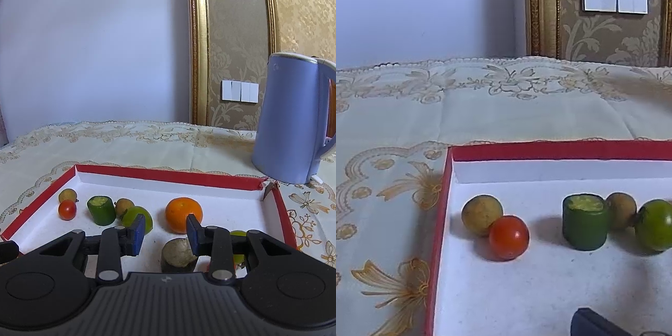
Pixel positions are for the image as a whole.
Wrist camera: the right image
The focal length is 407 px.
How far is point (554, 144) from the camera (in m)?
0.314
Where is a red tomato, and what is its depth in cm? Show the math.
Position in the image: (509, 238)
Opposite edges: (509, 215), (509, 260)
Apparent span = 260 - 215 = 45 px
Real span ≈ 2.8 cm
Depth = focal length * real span / apparent span = 407 * 2.8 / 45 = 25.3 cm
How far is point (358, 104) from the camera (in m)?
0.504
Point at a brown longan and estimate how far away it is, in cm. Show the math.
Position in the image: (481, 213)
Opposite edges: (467, 230), (493, 197)
Apparent span = sqrt((493 - 467)^2 + (230 - 197)^2) = 42 px
Real span ≈ 2.8 cm
Depth = focal length * real span / apparent span = 407 * 2.8 / 42 = 27.1 cm
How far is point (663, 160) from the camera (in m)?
0.309
